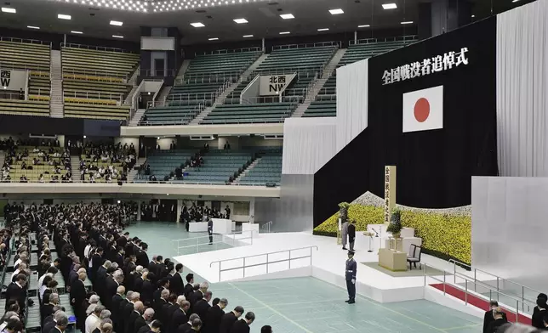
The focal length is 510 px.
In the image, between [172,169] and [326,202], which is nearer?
[326,202]

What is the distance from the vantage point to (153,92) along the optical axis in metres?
40.4

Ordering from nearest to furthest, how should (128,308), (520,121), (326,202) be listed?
(128,308)
(520,121)
(326,202)

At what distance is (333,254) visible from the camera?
1983 cm

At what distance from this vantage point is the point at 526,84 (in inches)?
605

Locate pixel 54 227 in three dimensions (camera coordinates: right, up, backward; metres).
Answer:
(-8.93, -2.48, -20.78)

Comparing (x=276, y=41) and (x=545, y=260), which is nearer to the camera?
(x=545, y=260)

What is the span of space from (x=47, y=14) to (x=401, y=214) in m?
29.6

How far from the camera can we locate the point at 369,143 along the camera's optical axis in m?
23.6

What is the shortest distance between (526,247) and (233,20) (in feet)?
94.3

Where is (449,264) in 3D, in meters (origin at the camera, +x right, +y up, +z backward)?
(6.16, -3.44, -17.88)

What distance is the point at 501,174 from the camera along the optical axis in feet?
53.4

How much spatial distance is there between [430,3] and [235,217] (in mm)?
17768

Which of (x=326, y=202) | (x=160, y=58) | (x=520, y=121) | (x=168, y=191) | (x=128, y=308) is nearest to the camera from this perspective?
(x=128, y=308)

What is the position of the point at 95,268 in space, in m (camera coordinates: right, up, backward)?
(-4.61, -2.63, -13.19)

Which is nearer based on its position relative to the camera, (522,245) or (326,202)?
(522,245)

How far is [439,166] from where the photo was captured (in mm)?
18891

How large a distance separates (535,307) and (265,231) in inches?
804

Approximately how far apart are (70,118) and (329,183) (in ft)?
61.4

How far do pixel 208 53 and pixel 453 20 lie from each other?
927 inches

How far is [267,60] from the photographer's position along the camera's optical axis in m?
41.2

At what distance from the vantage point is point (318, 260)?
18.5 m

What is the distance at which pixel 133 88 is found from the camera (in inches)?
1603
